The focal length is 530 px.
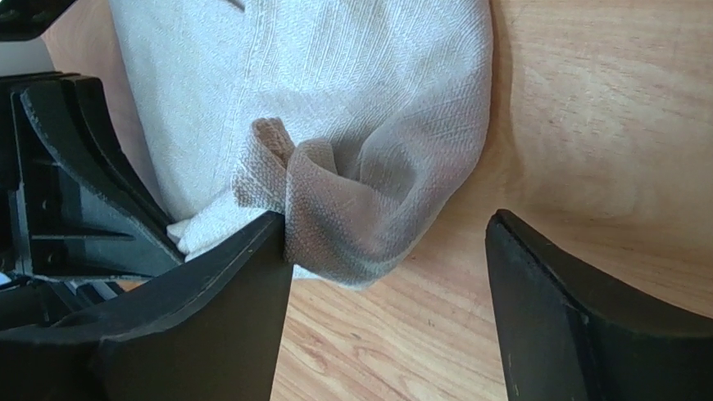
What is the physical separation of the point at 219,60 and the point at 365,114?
9.8 cm

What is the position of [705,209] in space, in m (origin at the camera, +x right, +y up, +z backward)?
(0.082, -0.002, -0.119)

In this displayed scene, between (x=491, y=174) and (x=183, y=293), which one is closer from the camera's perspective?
(x=183, y=293)

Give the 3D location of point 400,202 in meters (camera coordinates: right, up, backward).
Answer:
(0.013, 0.000, -0.159)

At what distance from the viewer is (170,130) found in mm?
288

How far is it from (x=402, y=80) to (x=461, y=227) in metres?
0.05

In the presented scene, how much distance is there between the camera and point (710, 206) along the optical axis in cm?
11.8

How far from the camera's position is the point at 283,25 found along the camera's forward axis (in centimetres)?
20.5

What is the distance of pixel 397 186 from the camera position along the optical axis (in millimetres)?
162

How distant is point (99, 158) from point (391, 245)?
199 millimetres

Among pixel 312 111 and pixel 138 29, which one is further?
pixel 138 29

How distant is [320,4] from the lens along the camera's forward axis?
0.19 metres

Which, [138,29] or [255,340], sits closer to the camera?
[255,340]

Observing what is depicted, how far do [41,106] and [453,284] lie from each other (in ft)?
0.70

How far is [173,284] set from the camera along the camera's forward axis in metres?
0.10

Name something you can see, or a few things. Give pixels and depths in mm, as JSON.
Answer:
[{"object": "rounded cloth", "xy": [365, 29], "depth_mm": 178}]

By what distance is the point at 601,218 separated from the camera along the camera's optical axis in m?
0.14

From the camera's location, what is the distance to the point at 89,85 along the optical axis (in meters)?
0.29
